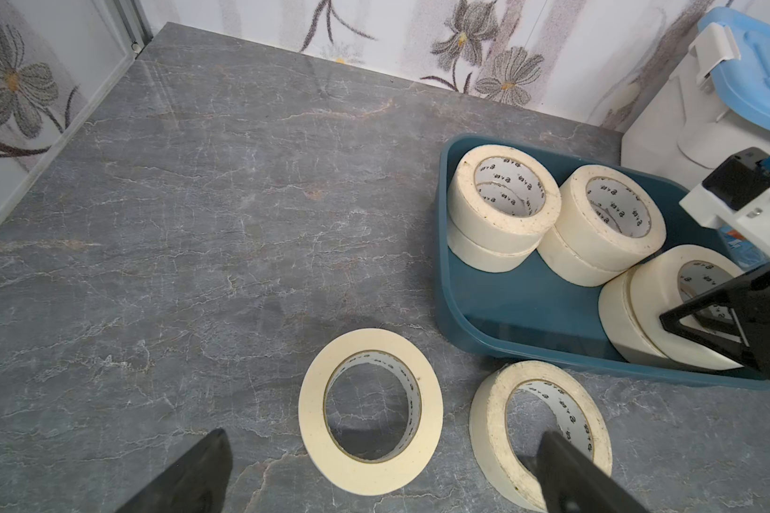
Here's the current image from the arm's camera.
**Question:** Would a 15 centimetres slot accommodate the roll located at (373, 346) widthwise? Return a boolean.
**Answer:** True

